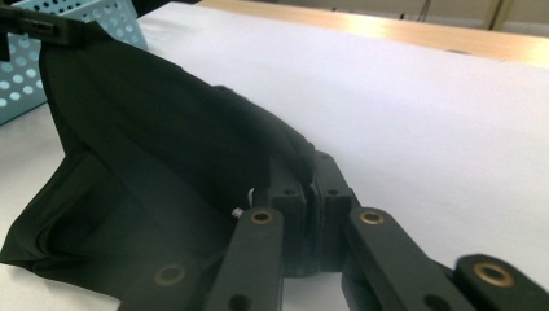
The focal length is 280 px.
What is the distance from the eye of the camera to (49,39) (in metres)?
0.248

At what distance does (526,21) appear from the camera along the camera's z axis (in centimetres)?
108.5

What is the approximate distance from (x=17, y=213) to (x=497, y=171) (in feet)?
1.210

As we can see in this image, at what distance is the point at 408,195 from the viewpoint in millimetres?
184

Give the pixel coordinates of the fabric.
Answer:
(148, 130)

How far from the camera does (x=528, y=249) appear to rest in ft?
0.487

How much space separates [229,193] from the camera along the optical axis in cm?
15.9

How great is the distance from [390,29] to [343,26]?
0.220 feet

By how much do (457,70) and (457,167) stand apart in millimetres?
125

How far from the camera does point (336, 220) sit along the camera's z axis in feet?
0.256

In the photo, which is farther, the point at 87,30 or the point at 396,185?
the point at 87,30

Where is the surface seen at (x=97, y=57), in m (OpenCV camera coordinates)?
(-0.144, -0.079, 0.227)

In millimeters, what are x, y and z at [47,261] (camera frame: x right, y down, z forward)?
(-146, 68, 180)

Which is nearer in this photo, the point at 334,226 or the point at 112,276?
the point at 334,226

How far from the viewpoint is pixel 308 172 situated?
0.309 feet

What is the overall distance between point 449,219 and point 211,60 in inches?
12.57

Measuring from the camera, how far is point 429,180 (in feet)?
0.616

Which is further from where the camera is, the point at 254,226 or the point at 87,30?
the point at 87,30
